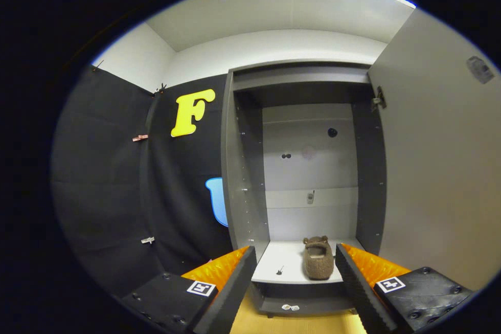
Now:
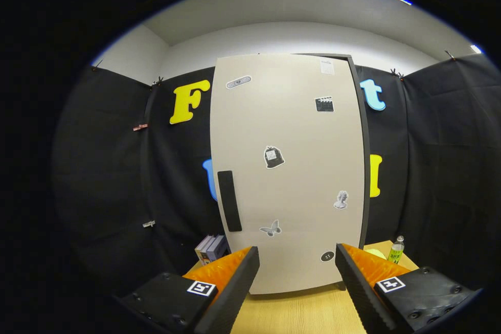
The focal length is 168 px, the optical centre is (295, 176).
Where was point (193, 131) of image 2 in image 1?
[196, 146]
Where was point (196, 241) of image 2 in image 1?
[197, 260]
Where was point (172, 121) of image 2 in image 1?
[173, 133]
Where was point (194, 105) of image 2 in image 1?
[197, 116]
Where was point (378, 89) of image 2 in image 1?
hidden
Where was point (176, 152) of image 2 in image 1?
[177, 167]
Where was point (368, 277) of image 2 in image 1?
on the gripper
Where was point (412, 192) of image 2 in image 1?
hidden
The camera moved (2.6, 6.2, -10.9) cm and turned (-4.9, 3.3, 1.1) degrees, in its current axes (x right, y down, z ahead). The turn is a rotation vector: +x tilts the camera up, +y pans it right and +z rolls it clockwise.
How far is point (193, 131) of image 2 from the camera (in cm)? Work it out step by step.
In image 1: (196, 146)
Lens distortion: too large to triangulate
Depth ≈ 85.3 cm
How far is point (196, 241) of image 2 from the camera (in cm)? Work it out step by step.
In image 1: (197, 260)
Lens distortion: too large to triangulate
Depth ≈ 92.5 cm
